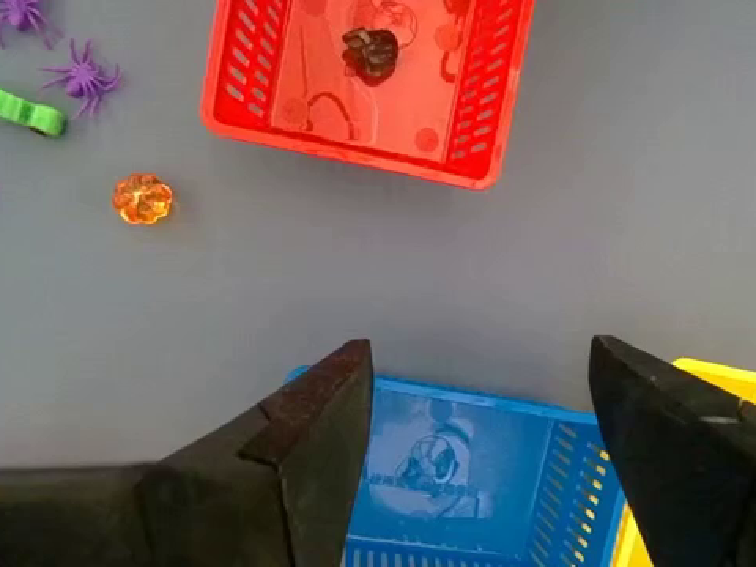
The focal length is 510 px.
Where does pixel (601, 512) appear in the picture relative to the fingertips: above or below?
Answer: Below
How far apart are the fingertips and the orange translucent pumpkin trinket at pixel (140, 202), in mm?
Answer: 186 millimetres
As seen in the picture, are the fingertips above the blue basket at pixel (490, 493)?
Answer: Yep
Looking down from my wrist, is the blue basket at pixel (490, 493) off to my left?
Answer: Nope
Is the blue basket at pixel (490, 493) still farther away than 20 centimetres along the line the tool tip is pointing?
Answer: Nope
